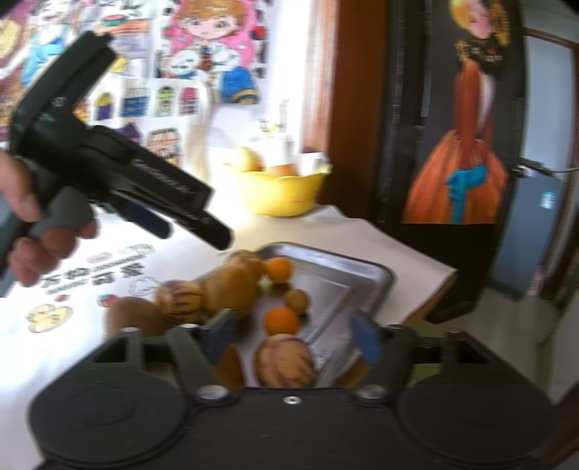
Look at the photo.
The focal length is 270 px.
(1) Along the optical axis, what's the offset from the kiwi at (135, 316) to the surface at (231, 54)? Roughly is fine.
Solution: By about 268 mm.
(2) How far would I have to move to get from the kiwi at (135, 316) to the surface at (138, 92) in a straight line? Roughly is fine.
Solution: Roughly 428 mm.
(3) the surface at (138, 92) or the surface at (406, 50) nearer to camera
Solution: The surface at (138, 92), it seems.
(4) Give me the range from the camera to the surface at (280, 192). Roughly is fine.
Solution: About 479 mm from the camera.
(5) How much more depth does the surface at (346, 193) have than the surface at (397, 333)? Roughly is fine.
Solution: That's about 593 mm.
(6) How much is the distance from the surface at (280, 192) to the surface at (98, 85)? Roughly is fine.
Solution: Roughly 407 mm in a straight line.
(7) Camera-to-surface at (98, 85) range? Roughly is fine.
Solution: Somewhere near 321 mm.
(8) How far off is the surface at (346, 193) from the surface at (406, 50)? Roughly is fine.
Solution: Best guess: 471 mm.
